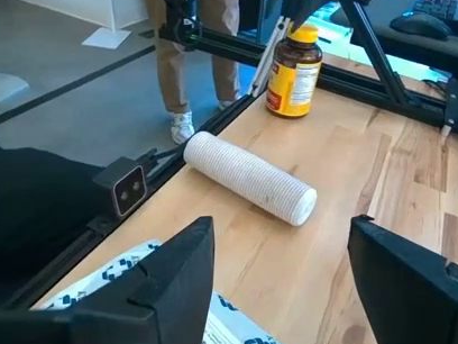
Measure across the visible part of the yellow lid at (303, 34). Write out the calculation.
Physical size ~ 4.5 cm
Endpoints: (287, 34), (318, 34)
Size in the image = 318 - 287 = 31 px
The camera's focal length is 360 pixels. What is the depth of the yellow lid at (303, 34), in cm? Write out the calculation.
Distance from the camera = focal length * physical size / size in the image = 360 * 4.5 / 31 = 52.3 cm
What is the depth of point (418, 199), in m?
0.466
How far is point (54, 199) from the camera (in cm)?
63.1
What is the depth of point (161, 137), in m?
1.887
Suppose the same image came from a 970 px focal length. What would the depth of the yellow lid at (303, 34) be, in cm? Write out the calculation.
Distance from the camera = focal length * physical size / size in the image = 970 * 4.5 / 31 = 140.8 cm
